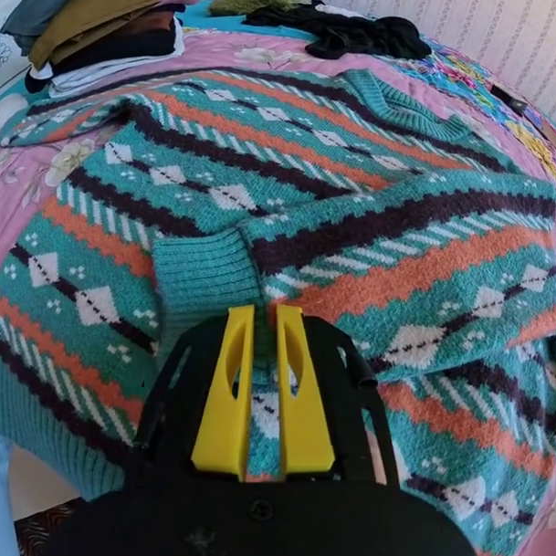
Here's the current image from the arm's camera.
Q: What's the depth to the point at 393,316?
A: Roughly 167 mm.
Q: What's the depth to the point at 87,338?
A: Roughly 151 mm.
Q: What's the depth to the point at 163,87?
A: Roughly 259 mm.
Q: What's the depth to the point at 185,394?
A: Roughly 70 mm.
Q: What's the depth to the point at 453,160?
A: Roughly 278 mm.
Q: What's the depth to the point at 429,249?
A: Roughly 188 mm.
